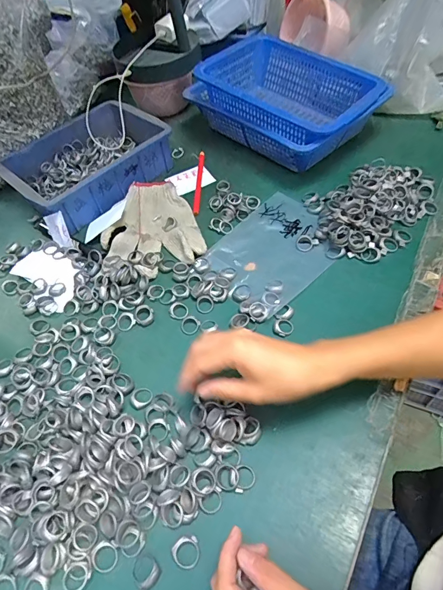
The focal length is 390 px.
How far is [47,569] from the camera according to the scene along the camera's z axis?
1.081ft

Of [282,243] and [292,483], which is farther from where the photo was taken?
[282,243]

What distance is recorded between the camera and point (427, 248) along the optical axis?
50.4 centimetres

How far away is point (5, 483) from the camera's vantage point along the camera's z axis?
1.214 ft

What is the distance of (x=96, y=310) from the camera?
19.95 inches

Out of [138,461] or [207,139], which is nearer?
[138,461]

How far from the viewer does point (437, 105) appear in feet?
2.233

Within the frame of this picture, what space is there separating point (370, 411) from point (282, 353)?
0.432ft

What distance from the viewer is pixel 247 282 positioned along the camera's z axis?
498mm

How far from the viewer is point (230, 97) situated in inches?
24.14

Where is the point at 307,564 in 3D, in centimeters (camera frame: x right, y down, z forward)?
(7.1, 22.0, 31.6)

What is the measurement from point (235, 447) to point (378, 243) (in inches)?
12.58

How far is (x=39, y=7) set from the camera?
889 millimetres

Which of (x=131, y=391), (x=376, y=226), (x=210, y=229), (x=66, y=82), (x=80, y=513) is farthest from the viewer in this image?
(x=66, y=82)

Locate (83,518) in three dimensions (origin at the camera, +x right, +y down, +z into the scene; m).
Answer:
(-0.123, 0.200, 0.346)

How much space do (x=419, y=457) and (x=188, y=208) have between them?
0.912 meters

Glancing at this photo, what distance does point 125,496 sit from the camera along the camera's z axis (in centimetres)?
35.4

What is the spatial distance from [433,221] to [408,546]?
1.328 feet

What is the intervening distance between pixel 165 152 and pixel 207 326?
345 mm

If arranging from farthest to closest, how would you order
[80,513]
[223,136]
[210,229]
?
[223,136] → [210,229] → [80,513]

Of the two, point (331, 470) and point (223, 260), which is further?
point (223, 260)

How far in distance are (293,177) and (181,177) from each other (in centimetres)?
18.9

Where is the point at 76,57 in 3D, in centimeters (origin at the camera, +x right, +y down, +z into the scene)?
(-32.7, -53.8, 87.3)
